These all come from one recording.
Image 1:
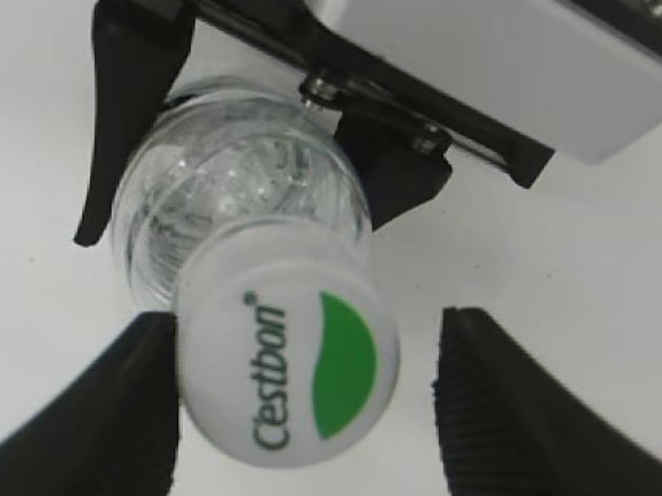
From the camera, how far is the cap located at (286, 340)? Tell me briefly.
Maybe 103mm.
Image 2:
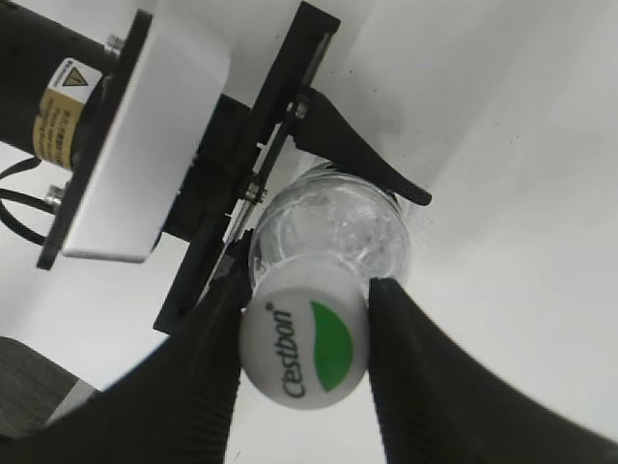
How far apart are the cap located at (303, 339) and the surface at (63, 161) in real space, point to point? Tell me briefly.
Best guess: 141mm.
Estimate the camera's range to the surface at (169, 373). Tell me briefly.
Maybe 77mm.
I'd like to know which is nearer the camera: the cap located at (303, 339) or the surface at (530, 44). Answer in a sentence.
The cap located at (303, 339) is closer to the camera.
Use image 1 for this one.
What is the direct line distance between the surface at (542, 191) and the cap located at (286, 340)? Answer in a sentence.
It's about 213mm.
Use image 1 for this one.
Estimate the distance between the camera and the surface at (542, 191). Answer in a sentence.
I'd estimate 294mm.
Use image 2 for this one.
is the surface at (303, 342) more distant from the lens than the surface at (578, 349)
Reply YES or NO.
NO
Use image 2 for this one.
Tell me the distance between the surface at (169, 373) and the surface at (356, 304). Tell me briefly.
About 44mm apart.
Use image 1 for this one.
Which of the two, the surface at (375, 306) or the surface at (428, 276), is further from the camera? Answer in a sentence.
The surface at (428, 276) is farther.
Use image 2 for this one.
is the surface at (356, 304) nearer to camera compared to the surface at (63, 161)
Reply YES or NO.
YES
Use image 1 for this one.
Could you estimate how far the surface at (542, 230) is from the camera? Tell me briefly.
298mm or so.
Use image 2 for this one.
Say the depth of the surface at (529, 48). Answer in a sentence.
I'd estimate 238mm.
